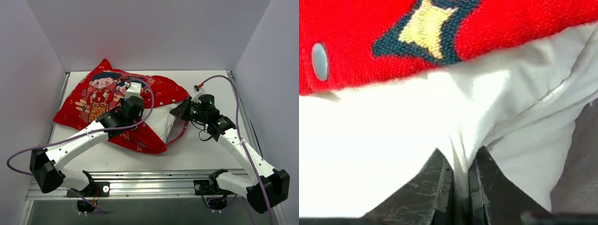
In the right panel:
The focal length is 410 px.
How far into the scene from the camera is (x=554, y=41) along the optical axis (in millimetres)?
144

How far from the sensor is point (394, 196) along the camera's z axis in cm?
9.4

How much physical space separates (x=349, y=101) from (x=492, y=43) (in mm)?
96

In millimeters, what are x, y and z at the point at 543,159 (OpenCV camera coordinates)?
(41, 20, 175)

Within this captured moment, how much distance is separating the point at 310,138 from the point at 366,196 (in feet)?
0.200

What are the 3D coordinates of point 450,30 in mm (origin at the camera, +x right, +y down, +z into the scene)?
(1, -30, 151)

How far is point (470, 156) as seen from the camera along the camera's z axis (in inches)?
5.05

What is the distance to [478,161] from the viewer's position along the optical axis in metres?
0.119

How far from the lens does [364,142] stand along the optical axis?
0.684 feet

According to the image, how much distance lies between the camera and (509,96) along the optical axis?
0.467 ft

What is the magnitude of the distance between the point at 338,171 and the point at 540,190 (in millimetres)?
109

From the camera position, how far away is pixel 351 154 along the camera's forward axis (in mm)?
216

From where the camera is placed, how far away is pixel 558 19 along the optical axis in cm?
13.8

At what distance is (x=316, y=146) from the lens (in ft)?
0.779

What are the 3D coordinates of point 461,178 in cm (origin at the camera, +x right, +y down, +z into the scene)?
(0.4, 1.9, 12.0)

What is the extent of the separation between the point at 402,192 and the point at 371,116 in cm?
11.0
